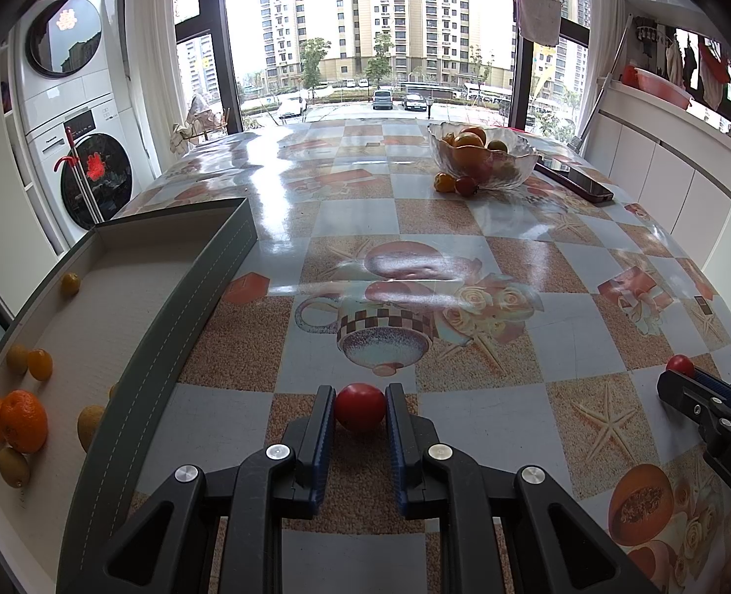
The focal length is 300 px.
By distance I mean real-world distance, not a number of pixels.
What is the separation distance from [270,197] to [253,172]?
10.2 centimetres

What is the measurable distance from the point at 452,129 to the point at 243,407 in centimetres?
36.0

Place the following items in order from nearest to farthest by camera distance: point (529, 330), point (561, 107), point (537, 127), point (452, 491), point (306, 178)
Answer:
point (452, 491) < point (529, 330) < point (306, 178) < point (561, 107) < point (537, 127)

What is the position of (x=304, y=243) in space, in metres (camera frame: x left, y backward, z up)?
(0.045, -0.218, 0.040)

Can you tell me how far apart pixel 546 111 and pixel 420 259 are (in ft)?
7.011

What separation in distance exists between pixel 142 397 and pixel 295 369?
76 mm

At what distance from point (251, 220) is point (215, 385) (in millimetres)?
128

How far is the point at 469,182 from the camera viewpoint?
0.267m

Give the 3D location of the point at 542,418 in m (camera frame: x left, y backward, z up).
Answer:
(-0.082, -0.114, -0.054)

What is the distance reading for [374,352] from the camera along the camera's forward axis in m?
0.146

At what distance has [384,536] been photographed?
84 millimetres

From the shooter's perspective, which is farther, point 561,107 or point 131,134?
point 561,107

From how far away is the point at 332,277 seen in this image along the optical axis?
188 millimetres

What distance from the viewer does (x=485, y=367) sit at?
137 millimetres

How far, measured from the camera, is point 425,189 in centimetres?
28.4

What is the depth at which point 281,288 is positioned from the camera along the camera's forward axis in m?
0.183

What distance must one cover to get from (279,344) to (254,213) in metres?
0.161

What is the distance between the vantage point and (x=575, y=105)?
4.233 feet

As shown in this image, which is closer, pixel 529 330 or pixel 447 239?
pixel 529 330

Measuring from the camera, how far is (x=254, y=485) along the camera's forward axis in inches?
2.35

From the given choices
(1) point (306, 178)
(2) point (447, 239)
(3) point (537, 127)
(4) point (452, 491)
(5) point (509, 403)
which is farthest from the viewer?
(3) point (537, 127)

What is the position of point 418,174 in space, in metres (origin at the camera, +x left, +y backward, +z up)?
(-0.058, -0.313, 0.135)

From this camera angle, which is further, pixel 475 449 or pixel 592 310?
pixel 592 310
